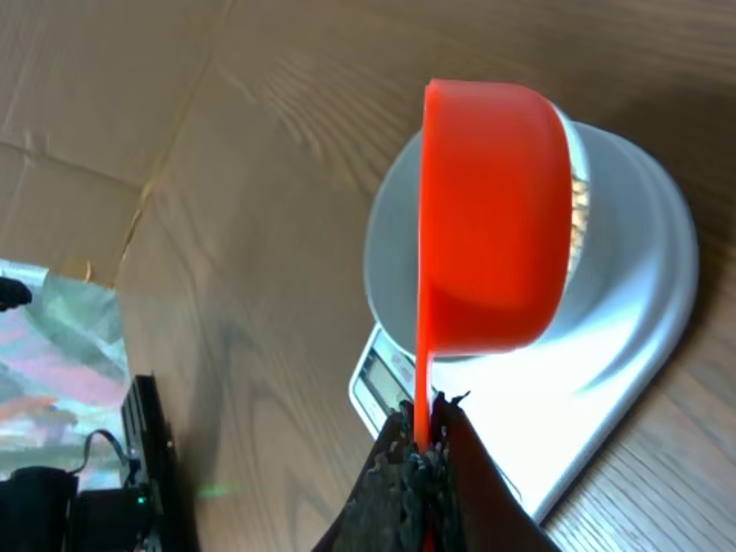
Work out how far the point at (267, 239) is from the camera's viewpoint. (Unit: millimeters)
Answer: 529mm
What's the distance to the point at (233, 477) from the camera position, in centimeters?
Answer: 47.1cm
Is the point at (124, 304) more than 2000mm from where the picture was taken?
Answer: no
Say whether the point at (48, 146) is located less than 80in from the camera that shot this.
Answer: yes
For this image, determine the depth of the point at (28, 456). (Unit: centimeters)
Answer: 109.8cm
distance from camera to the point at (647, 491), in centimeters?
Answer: 20.2cm
